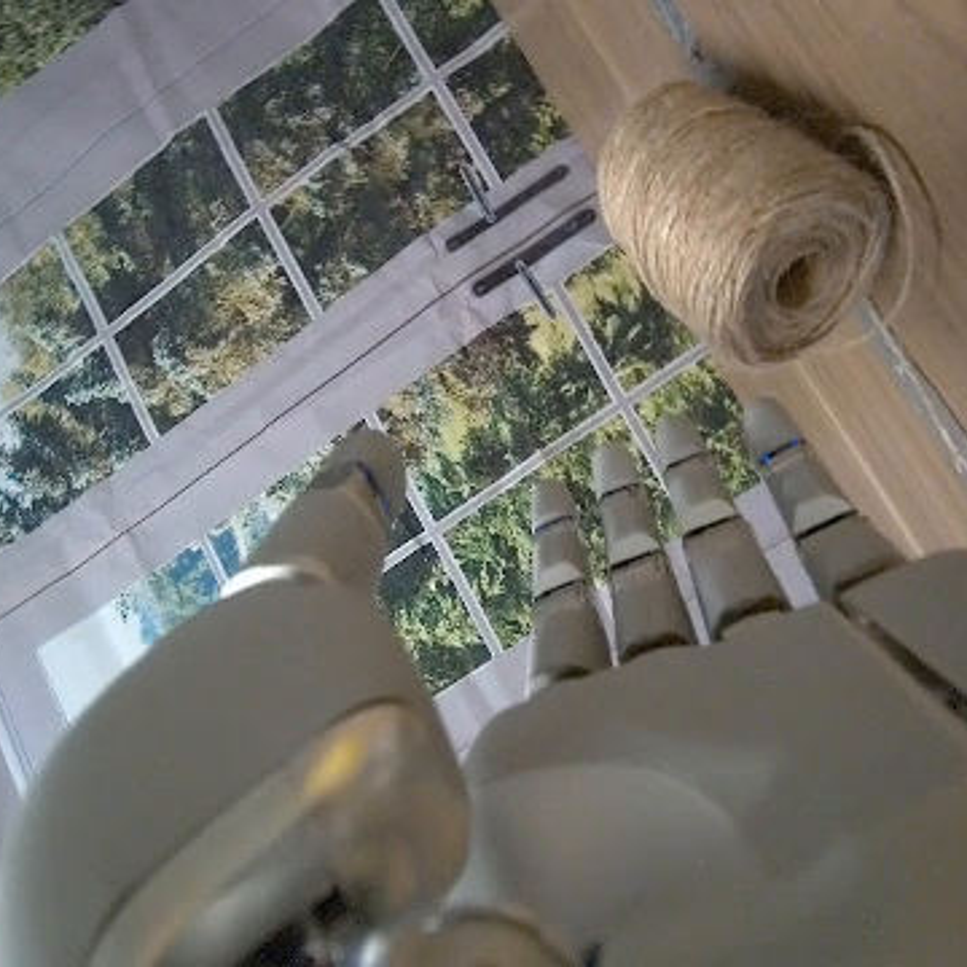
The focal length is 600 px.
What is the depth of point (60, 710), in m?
0.582
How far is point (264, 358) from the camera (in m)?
0.568
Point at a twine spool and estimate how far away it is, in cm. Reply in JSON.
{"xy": [742, 213], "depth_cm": 18.8}
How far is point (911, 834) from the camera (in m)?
0.050
